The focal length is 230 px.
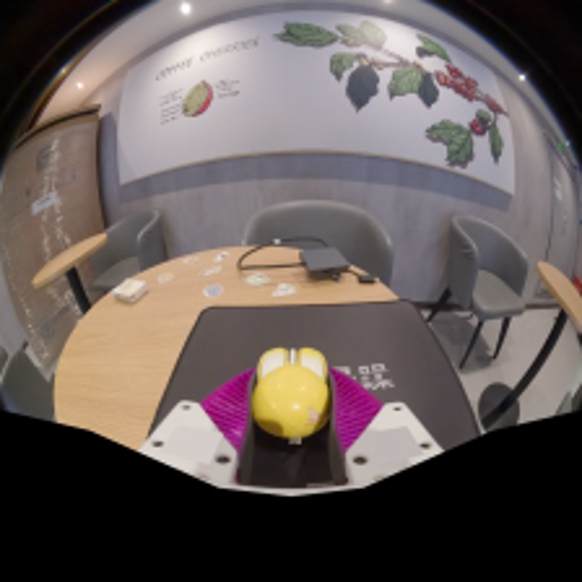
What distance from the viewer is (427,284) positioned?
4.698 ft

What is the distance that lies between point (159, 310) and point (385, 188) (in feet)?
4.195

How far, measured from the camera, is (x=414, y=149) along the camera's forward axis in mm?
936

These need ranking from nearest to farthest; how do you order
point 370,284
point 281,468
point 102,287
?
point 281,468
point 370,284
point 102,287

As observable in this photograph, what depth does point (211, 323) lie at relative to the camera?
0.277 m

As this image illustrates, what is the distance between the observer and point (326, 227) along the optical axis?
1082 mm

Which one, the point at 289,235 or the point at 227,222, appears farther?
the point at 227,222

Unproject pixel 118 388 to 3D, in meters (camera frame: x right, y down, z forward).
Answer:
(-0.196, 0.111, 0.180)

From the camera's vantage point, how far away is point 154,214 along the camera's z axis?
136.5 centimetres

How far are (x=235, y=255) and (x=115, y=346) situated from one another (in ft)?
1.013

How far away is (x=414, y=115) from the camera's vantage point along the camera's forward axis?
0.808 meters

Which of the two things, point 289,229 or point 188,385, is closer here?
point 188,385

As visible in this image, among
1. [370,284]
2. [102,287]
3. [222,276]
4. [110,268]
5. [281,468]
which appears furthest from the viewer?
[110,268]

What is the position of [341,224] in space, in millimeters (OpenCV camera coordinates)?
(244, -318, 1058)

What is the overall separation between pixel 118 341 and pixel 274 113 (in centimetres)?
127.0

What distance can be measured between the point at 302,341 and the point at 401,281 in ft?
4.678

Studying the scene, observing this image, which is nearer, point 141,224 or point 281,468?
point 281,468

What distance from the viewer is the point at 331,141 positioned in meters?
1.017

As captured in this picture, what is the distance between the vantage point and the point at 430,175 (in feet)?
3.375

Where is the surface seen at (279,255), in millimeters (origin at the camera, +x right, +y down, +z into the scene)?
(-25, -71, 468)

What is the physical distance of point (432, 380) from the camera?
7.23 inches

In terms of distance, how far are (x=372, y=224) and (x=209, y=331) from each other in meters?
0.873

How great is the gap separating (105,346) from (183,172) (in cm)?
140.7
